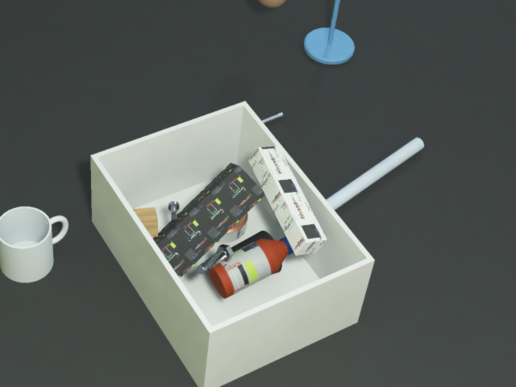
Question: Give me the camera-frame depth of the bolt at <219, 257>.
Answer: 181 cm

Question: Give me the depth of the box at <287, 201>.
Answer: 185 cm

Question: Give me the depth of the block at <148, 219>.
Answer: 190 cm

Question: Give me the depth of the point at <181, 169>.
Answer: 203 cm

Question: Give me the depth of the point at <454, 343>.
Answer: 191 cm

